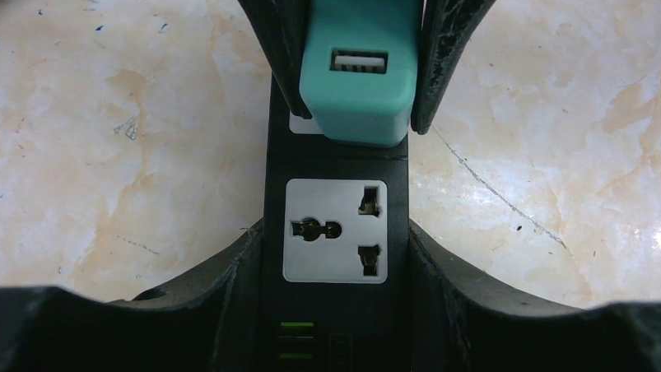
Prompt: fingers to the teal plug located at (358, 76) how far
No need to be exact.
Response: 9 cm

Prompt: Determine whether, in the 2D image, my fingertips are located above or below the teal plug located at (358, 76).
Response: below

